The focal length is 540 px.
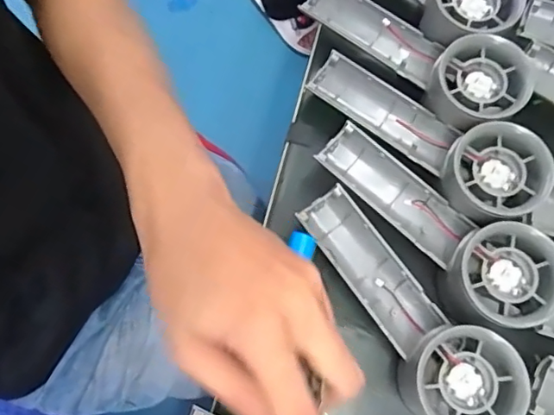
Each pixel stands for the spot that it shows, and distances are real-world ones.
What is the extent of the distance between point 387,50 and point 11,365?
1.286ft

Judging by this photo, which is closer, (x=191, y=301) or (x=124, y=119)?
(x=191, y=301)

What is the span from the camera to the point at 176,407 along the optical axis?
0.949 metres

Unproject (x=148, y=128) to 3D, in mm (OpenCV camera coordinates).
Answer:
(-71, -44, 294)

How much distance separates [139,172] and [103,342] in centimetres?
26.8

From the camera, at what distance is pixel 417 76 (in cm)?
35.5

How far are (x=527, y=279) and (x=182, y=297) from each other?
0.196m

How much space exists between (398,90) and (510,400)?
0.638 ft

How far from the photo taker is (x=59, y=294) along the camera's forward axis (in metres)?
0.461

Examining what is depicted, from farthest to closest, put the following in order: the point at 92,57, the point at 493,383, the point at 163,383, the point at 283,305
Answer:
the point at 163,383 → the point at 92,57 → the point at 493,383 → the point at 283,305

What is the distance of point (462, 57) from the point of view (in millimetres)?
341

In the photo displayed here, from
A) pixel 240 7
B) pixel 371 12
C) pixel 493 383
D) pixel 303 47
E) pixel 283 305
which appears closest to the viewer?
pixel 283 305

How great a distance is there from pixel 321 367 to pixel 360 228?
11.3cm

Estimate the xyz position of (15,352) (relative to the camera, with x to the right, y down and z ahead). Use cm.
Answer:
(-21.9, 12.1, 45.1)

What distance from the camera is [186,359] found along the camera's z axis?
0.812 ft

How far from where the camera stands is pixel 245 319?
23.2 centimetres

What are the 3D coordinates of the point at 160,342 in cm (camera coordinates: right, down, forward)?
(-10.5, 12.2, 48.7)

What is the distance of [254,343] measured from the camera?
231 millimetres

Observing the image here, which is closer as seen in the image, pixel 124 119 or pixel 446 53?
pixel 124 119

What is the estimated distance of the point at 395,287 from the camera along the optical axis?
1.073ft

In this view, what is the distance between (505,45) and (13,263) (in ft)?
1.268

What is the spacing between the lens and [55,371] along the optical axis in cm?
48.0

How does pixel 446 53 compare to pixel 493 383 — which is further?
pixel 446 53
